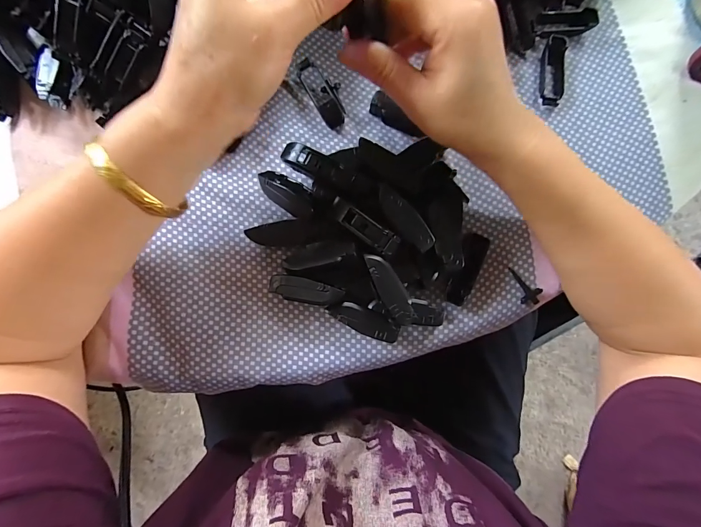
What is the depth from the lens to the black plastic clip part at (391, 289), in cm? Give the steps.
Opposite edges: (370, 254), (407, 325)
Actual span parallel to the image plane ≈ 5.4 cm
Span in pixels = √((407 - 370)² + (325 - 254)²) = 80 px
Focal length ≈ 350 px
Depth = focal length × actual span / span in pixels = 350 × 5.4 / 80 = 23.6 cm
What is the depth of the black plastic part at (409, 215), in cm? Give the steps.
Opposite edges: (380, 186), (430, 249)
Actual span parallel to the image plane ≈ 5.4 cm
Span in pixels = √((430 - 380)² + (249 - 186)²) = 80 px
Depth = focal length × actual span / span in pixels = 350 × 5.4 / 80 = 23.6 cm
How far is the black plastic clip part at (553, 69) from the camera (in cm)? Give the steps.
Opposite edges: (554, 34), (549, 106)
Actual span parallel to the image plane ≈ 5.9 cm
Span in pixels = √((554 - 549)² + (106 - 34)²) = 72 px
Depth = focal length × actual span / span in pixels = 350 × 5.9 / 72 = 28.7 cm
